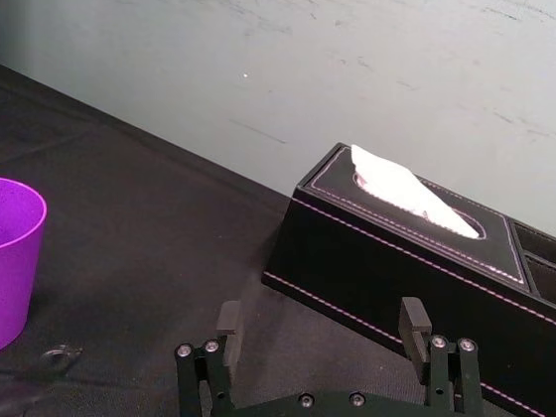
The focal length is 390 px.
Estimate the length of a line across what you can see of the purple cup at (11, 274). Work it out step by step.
Physical size ≈ 9.0 cm
Edge pixels: (11, 180), (11, 342)
Size in the image = 342 - 180 = 162 px
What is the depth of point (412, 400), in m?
0.270
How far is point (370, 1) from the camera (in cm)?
59.3
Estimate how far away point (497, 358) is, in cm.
27.2
